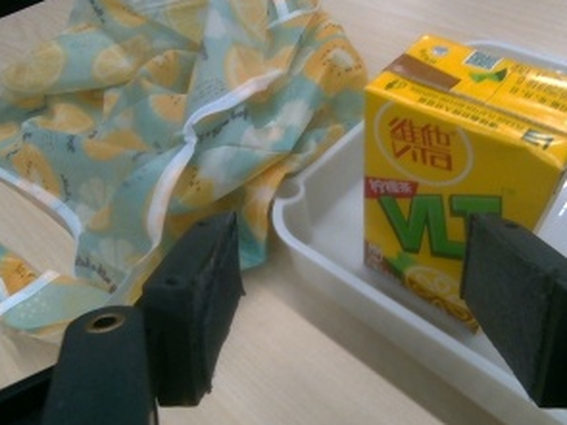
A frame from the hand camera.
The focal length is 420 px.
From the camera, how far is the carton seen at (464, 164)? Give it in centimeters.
12.6 centimeters.
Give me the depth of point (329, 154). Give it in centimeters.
21.9 centimeters.
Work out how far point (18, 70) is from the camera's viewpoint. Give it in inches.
12.7 inches.
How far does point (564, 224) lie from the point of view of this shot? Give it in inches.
8.4 inches.
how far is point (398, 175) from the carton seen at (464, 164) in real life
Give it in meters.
0.028 meters.
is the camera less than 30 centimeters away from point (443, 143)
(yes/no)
Yes.
